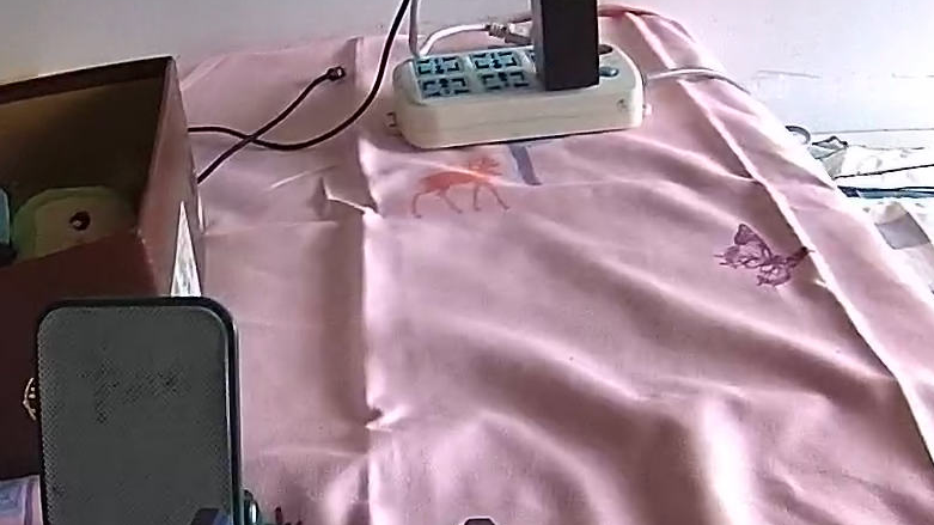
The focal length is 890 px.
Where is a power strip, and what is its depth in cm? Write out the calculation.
Location: (450, 99)
Endpoints: (395, 105), (642, 79)
Size in pixels = √((642 − 395)² + (105 − 79)²) = 248 px
True size ≈ 16.9 cm
Depth = focal length × true size ÷ size in pixels = 890 × 16.9 ÷ 248 = 60.6 cm
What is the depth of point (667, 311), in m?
0.420
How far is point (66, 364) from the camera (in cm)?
26.7
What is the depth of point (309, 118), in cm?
63.9
